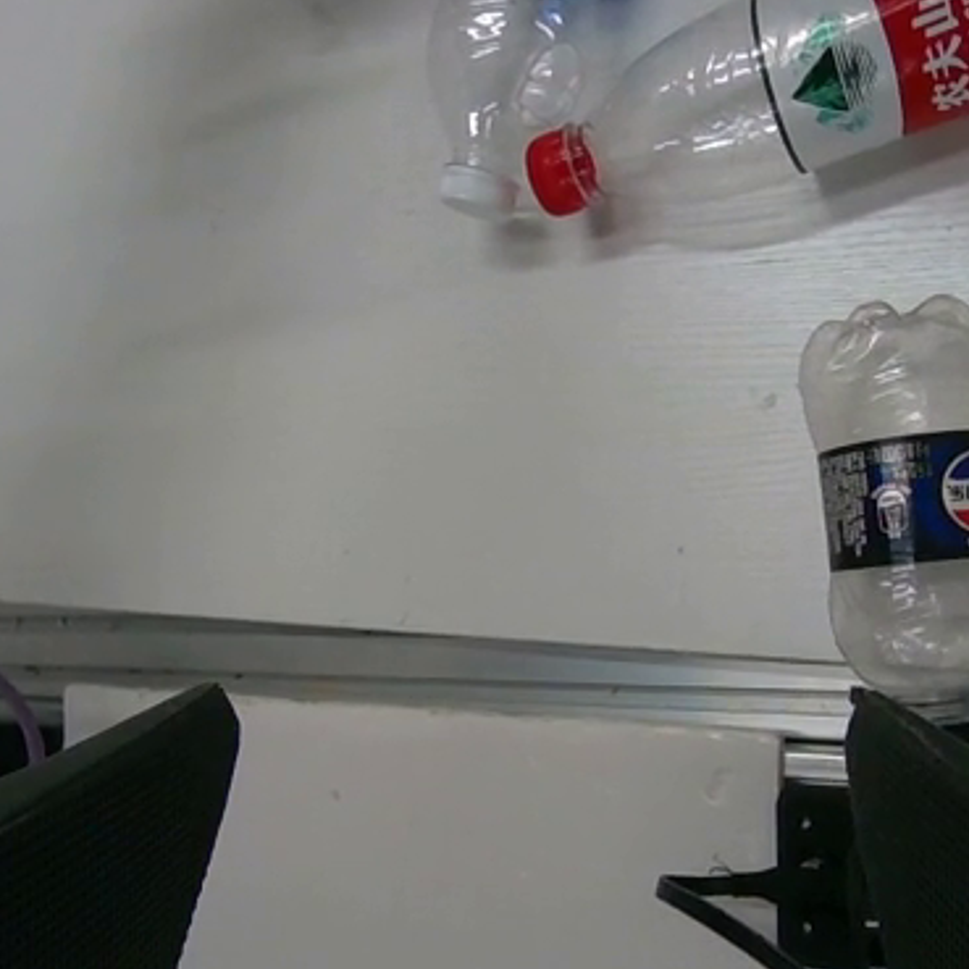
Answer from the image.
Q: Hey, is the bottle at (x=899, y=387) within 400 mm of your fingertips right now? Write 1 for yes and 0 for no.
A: 1
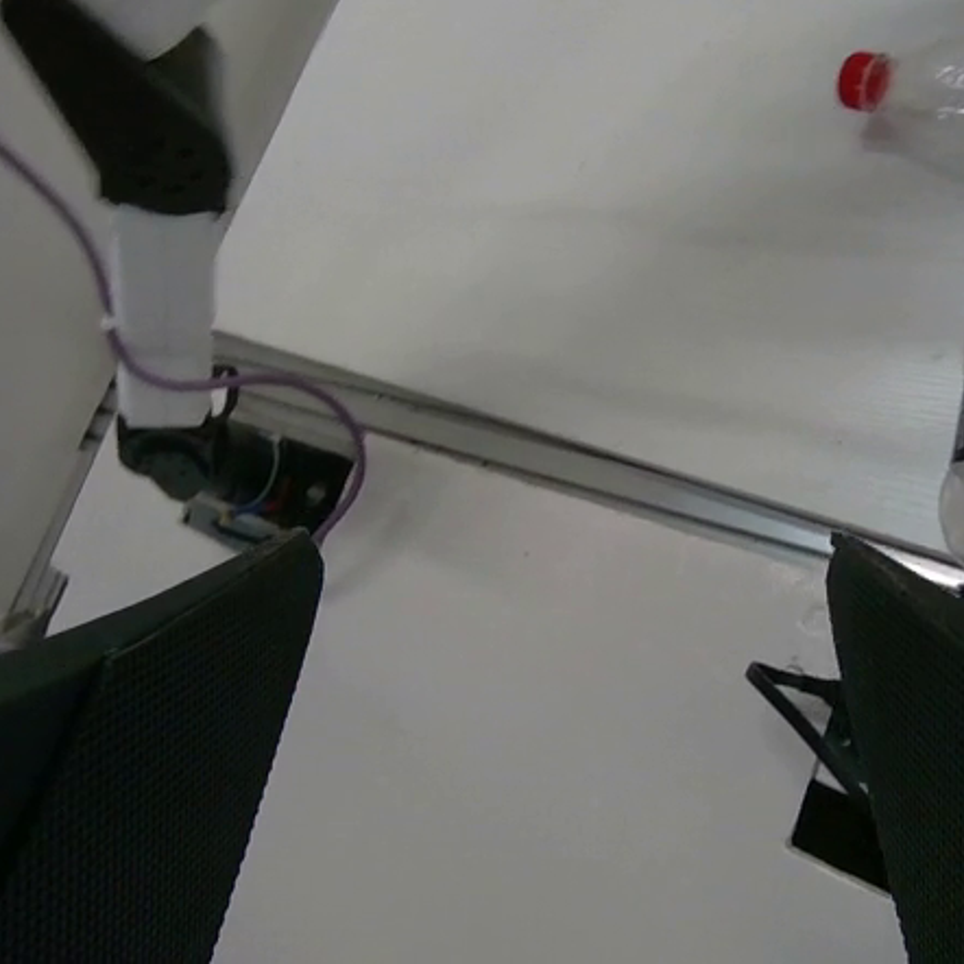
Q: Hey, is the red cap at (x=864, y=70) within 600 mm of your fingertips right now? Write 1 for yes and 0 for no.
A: 1
